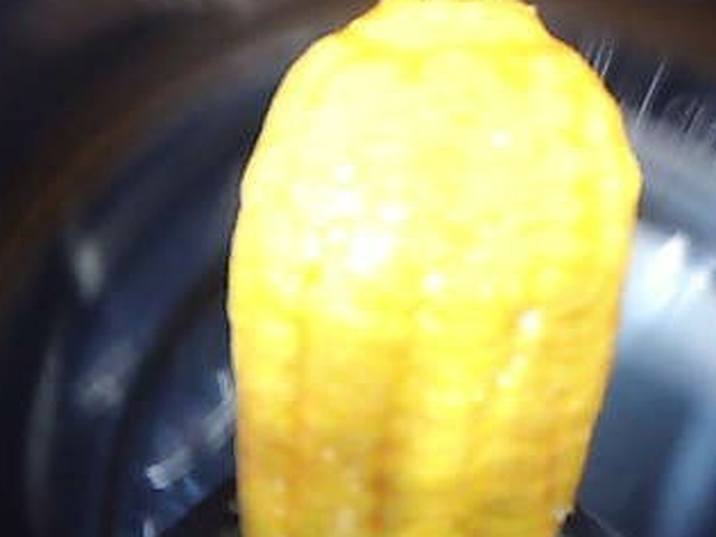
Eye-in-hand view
Checking: how far is the yellow corn at pixel <418, 402> from my camera right now? Tell me briefly.
The camera sees the yellow corn at pixel <418, 402> at a depth of 93 mm.
Quick one: depth of pixel <576, 445>? Tell me briefly.
In camera coordinates, pixel <576, 445> has a depth of 102 mm.
What's the distance between pixel <576, 445> and pixel <245, 411>? Tell me briefly.
The direct distance between pixel <576, 445> and pixel <245, 411> works out to 33 mm.
Depth of pixel <456, 268> from the viewer? Tell me briefly.
Pixel <456, 268> lies at roughly 88 mm from the camera.
